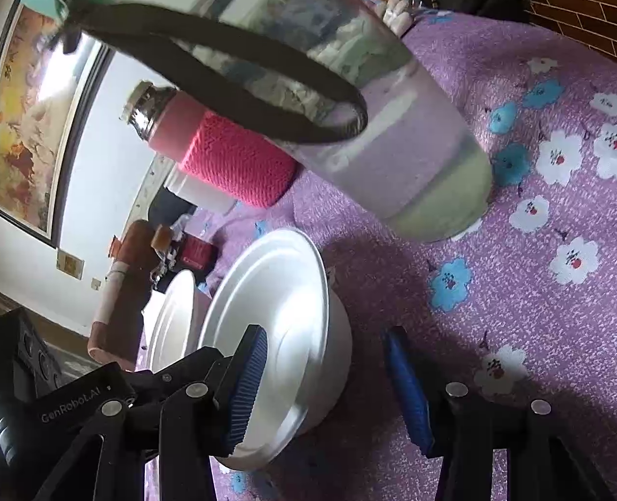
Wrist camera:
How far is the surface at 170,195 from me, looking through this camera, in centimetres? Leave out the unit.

156

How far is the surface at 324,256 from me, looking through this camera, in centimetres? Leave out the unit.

20

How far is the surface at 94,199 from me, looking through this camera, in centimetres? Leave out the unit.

172

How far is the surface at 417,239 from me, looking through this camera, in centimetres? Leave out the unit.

14

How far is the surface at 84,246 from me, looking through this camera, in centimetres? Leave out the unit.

198

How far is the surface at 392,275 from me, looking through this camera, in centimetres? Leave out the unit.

15

